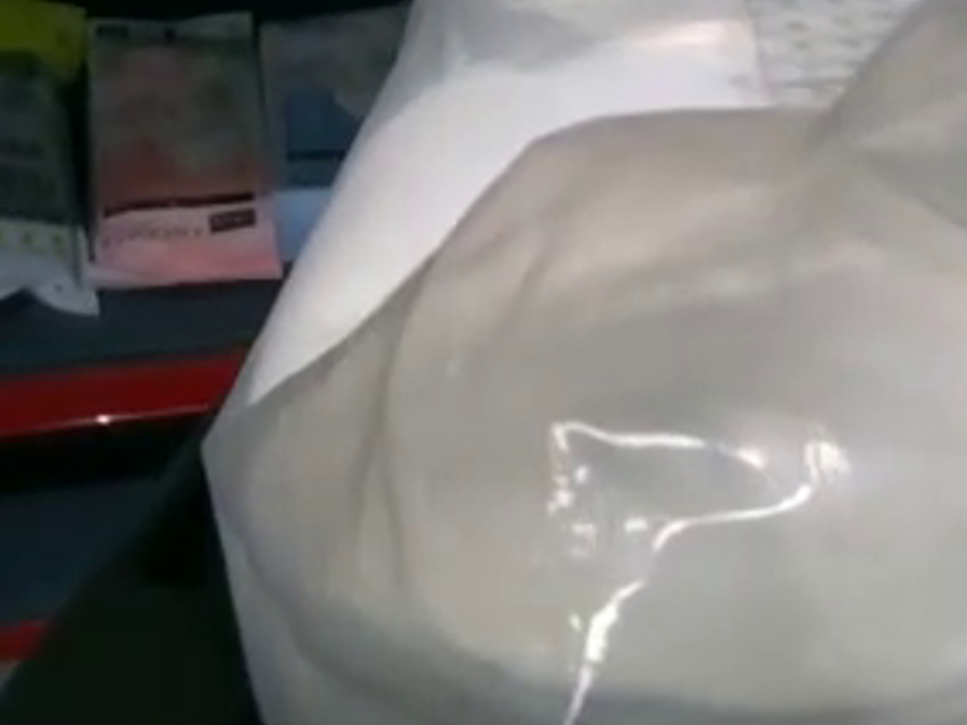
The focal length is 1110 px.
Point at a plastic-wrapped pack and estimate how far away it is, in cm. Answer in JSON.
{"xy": [185, 229], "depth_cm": 70.1}
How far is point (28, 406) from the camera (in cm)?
69.3
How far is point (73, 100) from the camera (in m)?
0.758
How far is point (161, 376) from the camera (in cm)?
69.9
